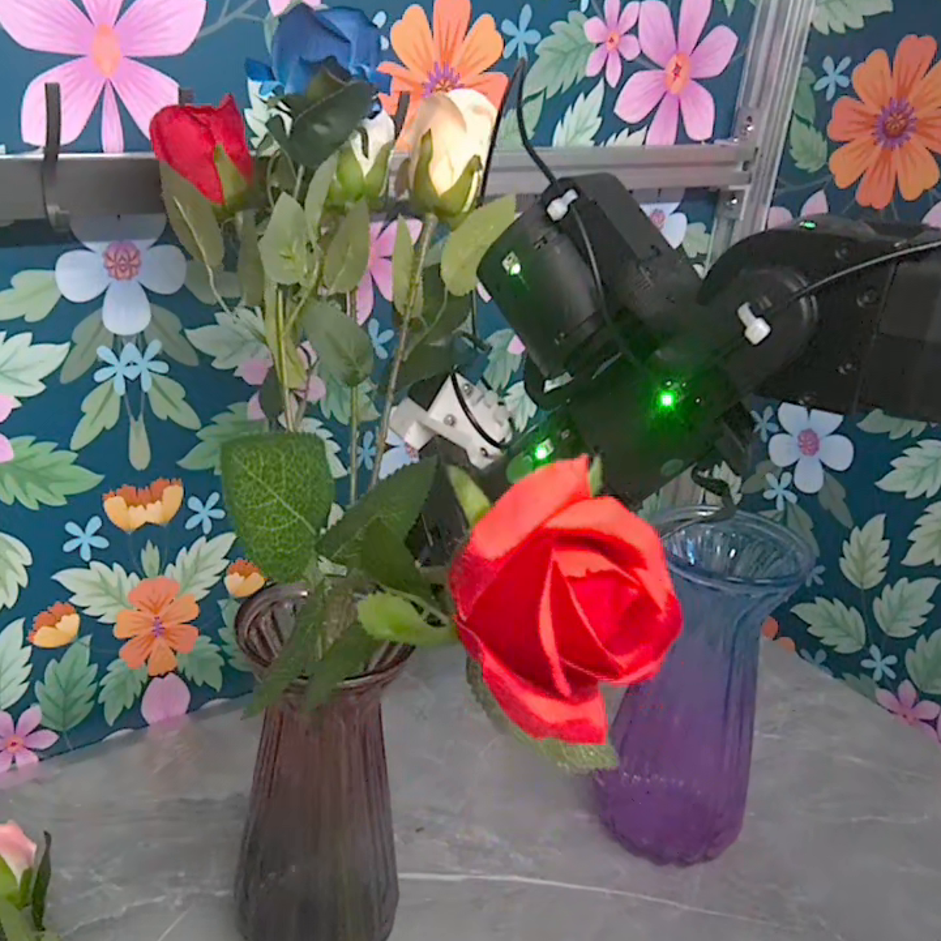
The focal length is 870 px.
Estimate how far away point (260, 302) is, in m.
0.485
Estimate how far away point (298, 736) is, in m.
0.479
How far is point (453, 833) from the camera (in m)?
0.640
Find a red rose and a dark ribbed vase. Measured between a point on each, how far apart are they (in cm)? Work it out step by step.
Red rose: at (200, 135), depth ≈ 45.5 cm
Dark ribbed vase: at (321, 820), depth ≈ 49.5 cm
Difference across the image ≈ 35.0 cm
Depth difference = 49.5 − 45.5 = 4.0 cm
Total distance = √(difference across the image² + depth difference²) = √(35.0² + 4.0²) = 35.2 cm
